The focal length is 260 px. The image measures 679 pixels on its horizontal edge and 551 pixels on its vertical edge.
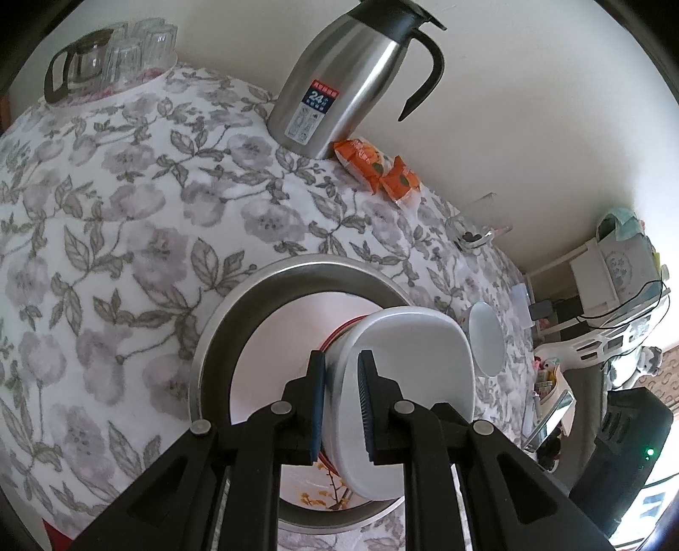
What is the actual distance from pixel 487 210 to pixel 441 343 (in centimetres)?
34.1

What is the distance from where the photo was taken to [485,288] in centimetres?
47.4

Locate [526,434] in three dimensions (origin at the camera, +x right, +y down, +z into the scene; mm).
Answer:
(423, 323, 406)

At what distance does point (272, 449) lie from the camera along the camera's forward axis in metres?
0.061

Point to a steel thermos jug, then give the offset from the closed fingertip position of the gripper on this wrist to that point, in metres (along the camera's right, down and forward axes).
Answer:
[335, 85], offset (-0.003, -0.280, 0.107)

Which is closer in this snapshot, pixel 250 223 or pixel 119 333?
pixel 119 333

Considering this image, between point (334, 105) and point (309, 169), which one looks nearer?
point (334, 105)

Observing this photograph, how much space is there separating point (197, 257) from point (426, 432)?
232 mm

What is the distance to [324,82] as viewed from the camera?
235 millimetres

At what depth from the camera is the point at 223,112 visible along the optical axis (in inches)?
11.51

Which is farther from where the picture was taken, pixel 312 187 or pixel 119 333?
pixel 312 187

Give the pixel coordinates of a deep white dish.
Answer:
(415, 360)

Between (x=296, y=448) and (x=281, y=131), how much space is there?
1.204 ft

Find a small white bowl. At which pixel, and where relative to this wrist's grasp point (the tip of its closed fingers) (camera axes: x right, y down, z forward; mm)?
(485, 339), offset (236, 43, 236)

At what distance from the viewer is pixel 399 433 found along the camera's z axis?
7.1 cm

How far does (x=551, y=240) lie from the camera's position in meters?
0.566

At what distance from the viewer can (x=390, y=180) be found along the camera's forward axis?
361 millimetres

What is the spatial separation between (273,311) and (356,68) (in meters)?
0.287

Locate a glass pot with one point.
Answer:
[88,65]

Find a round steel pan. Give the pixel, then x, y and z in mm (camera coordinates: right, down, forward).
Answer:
(221, 322), at (-75, 20, 154)

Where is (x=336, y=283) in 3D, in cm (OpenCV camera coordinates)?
(-0.2, -0.6, 21.6)

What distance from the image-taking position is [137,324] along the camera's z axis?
0.171 metres
